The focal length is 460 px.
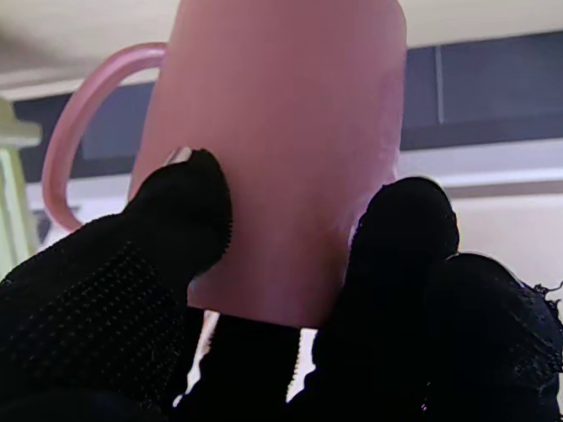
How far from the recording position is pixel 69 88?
42.6 cm

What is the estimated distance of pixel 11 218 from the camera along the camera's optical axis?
28.9 centimetres

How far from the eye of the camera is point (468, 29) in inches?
15.22

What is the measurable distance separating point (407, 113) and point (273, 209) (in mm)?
375

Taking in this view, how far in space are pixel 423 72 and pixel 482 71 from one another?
0.154 feet

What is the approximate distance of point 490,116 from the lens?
44.8cm

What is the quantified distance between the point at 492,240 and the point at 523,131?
99mm

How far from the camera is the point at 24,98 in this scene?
0.450 metres

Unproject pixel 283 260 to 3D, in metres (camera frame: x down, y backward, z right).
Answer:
(0.012, -0.113, 0.000)

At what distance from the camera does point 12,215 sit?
0.289 m

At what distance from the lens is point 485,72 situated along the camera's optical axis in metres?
0.438

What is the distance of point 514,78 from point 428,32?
0.338ft

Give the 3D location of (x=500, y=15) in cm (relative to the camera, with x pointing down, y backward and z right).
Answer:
(-13.7, -36.0, 15.0)

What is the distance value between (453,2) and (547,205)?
0.223 m

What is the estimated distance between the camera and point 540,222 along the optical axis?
453 millimetres

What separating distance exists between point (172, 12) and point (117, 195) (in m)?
0.302

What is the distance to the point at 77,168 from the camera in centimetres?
51.9

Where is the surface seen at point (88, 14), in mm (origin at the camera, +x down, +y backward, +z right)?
(-110, -246, -108)
